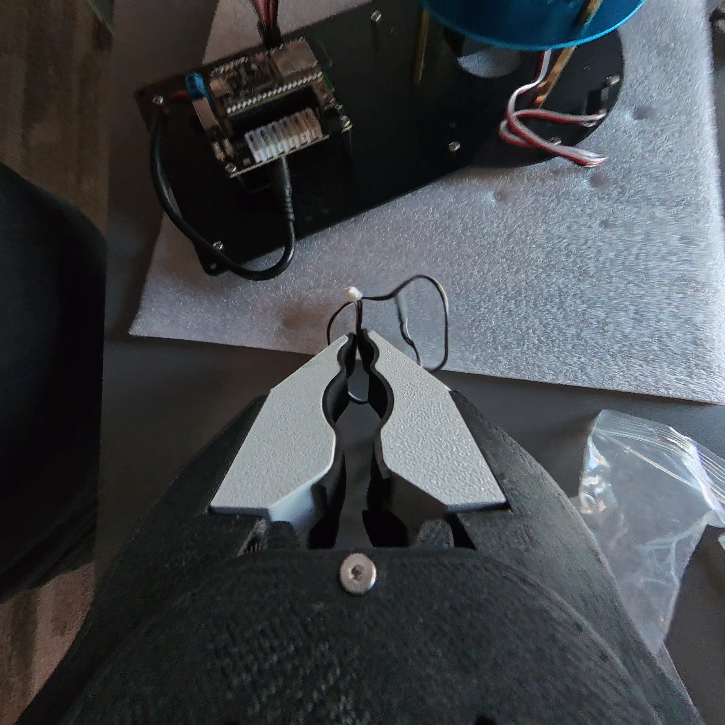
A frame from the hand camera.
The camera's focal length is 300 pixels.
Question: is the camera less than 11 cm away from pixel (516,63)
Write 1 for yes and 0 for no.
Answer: 0

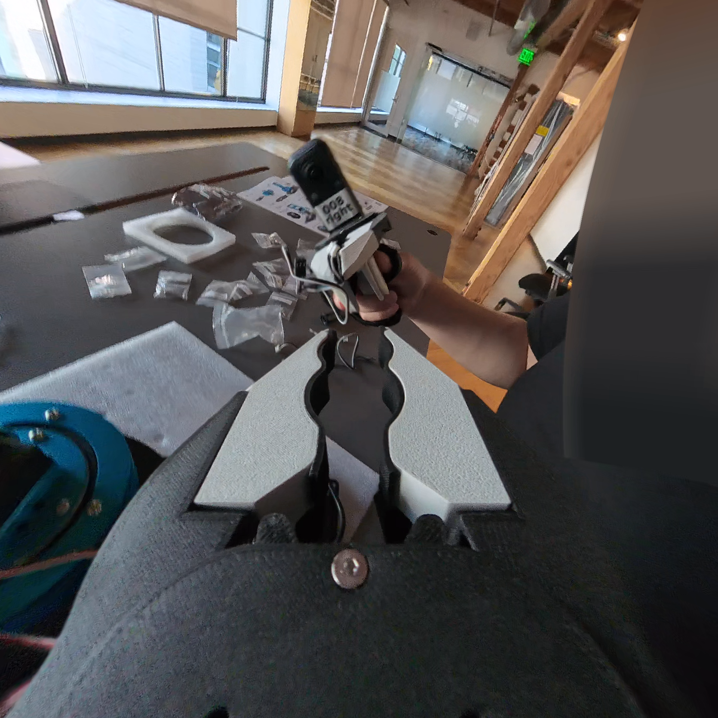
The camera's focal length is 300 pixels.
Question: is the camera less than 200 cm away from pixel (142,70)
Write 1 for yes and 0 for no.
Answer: 0

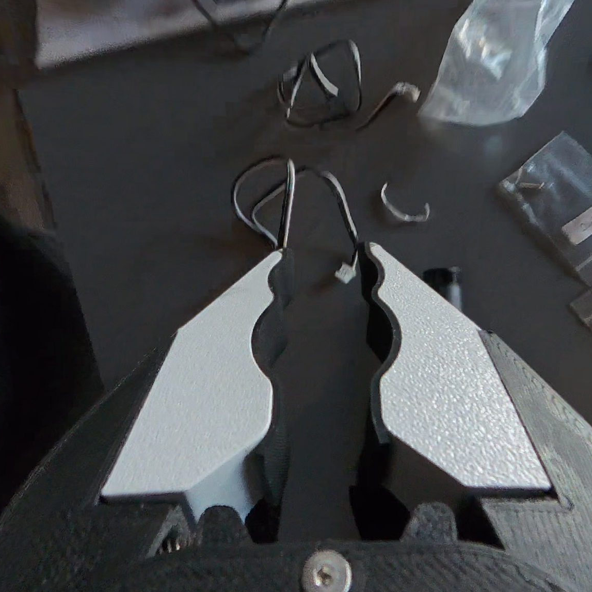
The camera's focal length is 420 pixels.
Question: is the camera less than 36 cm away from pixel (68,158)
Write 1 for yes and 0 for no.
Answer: 1

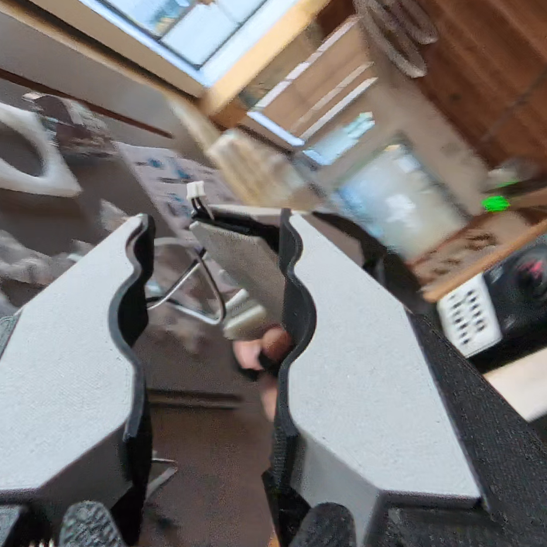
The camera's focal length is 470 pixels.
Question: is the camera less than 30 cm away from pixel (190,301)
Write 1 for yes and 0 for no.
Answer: 0

